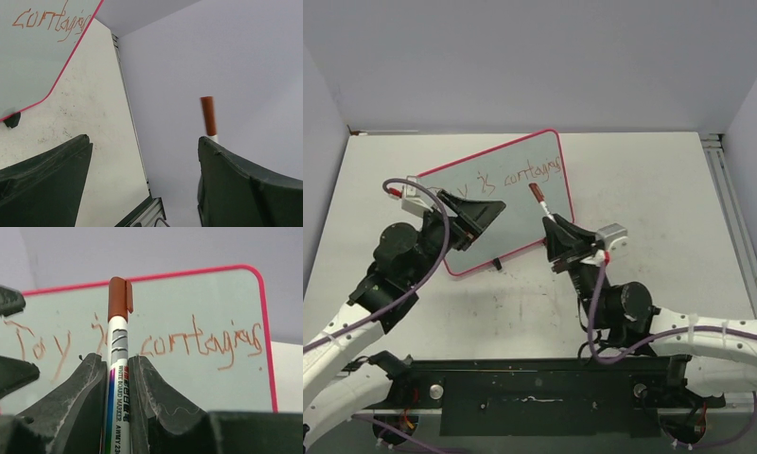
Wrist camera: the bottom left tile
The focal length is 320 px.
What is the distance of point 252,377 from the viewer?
0.398 meters

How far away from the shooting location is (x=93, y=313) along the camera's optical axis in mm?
394

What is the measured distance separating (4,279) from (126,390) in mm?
797

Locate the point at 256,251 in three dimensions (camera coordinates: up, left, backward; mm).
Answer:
(175, -203, -630)

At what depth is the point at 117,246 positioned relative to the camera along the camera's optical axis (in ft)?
2.423

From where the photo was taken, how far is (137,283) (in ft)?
1.288

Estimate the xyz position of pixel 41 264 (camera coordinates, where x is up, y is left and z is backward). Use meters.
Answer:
(0.215, 0.312, -0.863)

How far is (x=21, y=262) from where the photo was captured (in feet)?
2.772

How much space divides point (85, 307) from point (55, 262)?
1.684 ft

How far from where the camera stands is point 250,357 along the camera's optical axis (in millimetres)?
396

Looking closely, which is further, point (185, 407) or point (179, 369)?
point (179, 369)

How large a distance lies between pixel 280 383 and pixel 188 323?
29.9cm

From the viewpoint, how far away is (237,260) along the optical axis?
0.656 m

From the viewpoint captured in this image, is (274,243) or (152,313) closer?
(152,313)

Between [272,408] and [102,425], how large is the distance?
1.086ft

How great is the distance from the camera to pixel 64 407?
3.21 inches

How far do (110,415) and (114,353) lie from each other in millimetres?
34

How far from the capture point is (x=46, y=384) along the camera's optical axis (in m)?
0.399

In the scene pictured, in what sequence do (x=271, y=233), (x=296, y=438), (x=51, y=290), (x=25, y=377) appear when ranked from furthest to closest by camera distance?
(x=271, y=233)
(x=51, y=290)
(x=25, y=377)
(x=296, y=438)

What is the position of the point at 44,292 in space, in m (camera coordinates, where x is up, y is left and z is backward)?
(0.061, 0.137, -0.392)

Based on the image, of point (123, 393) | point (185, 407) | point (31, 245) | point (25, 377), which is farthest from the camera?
point (31, 245)

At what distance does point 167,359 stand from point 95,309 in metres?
0.109

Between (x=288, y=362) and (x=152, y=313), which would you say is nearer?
(x=152, y=313)
